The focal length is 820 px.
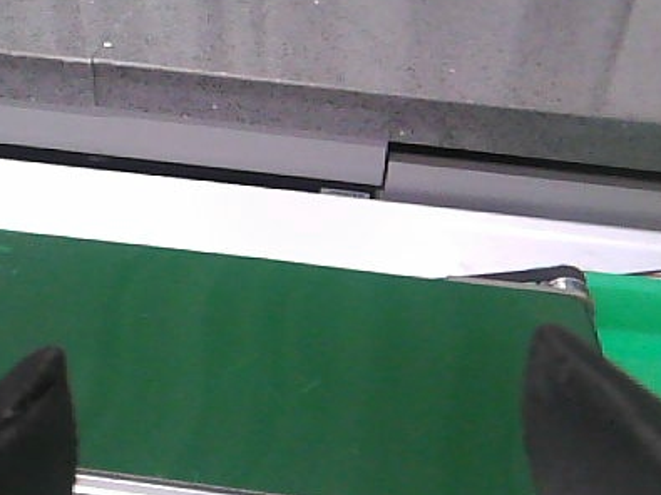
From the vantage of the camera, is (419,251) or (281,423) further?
(419,251)

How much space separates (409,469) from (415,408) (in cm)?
3.4

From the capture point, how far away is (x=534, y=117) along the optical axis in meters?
0.586

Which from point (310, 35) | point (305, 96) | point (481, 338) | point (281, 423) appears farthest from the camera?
point (310, 35)

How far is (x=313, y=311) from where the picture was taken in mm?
434

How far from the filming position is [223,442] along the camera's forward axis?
364 millimetres

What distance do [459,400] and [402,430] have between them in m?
0.035

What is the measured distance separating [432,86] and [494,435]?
11.66 inches

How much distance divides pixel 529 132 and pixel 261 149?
0.201 meters

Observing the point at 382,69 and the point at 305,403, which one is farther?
the point at 382,69

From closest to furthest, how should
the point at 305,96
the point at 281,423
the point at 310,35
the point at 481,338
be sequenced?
1. the point at 281,423
2. the point at 481,338
3. the point at 305,96
4. the point at 310,35

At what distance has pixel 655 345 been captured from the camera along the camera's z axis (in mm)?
538

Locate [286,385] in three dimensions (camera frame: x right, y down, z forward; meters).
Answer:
(-0.021, 0.064, 0.392)

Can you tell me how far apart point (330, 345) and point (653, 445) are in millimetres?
333

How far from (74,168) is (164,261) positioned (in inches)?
9.26

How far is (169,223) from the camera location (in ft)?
1.971

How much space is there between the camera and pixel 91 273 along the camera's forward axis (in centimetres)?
44.0

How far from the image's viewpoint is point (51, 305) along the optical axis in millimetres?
419

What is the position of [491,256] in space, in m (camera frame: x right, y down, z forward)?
(0.116, 0.006, 0.605)

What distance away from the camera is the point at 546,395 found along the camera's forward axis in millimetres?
111

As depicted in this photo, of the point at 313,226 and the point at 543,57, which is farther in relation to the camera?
the point at 543,57

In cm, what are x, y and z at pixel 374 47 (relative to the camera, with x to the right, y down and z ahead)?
(3.5, -15.9, 64.7)

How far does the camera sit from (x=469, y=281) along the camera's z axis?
46.5 cm
